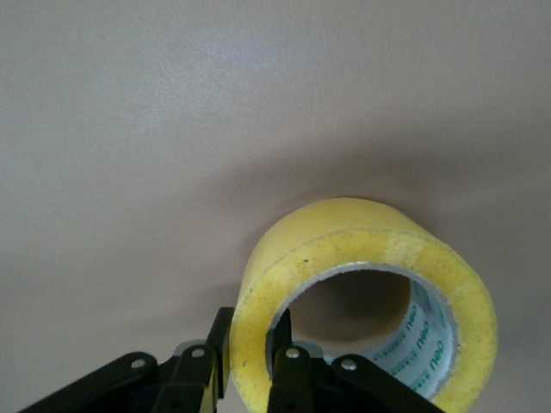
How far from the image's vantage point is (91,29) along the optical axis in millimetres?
167

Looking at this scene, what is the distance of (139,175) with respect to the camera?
0.614ft

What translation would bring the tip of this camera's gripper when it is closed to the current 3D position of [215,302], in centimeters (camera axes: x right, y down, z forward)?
(-2.7, -0.2, 3.8)

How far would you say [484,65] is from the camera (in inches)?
6.35

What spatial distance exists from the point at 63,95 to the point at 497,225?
0.24m

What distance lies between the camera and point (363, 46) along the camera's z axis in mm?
163

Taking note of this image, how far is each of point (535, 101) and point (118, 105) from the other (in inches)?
8.38

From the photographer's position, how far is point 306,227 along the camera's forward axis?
13.8 centimetres

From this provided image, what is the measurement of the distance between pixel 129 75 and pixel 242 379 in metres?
0.16

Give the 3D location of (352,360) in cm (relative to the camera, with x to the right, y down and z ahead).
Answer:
(2.5, 5.0, 10.9)

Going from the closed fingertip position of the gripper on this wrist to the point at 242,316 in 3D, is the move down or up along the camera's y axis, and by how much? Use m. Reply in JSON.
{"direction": "up", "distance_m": 0.018}

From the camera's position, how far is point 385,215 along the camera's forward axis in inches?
5.58

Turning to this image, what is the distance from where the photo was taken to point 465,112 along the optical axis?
167 millimetres

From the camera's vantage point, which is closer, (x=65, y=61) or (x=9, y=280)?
(x=65, y=61)

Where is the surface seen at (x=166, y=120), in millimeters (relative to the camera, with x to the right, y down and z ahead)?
(-59, -47, 176)

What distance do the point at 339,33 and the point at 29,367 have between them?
0.930 feet

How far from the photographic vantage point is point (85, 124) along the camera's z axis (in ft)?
0.59

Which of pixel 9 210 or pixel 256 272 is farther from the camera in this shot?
pixel 9 210

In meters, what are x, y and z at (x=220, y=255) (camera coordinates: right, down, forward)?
(-0.033, 0.028, 0.195)

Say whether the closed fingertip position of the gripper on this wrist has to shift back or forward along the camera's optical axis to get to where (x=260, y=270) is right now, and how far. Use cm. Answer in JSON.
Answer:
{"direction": "back", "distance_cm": 3.5}

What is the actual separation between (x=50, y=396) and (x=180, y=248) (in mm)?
106

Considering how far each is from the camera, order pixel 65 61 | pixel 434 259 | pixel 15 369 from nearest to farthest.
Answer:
1. pixel 434 259
2. pixel 65 61
3. pixel 15 369

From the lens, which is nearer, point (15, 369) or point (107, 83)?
point (107, 83)

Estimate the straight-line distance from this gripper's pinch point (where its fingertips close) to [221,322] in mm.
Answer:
27

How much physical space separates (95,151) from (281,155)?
104 mm

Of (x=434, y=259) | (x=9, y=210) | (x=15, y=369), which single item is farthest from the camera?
(x=15, y=369)

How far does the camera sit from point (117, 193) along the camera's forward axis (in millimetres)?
191
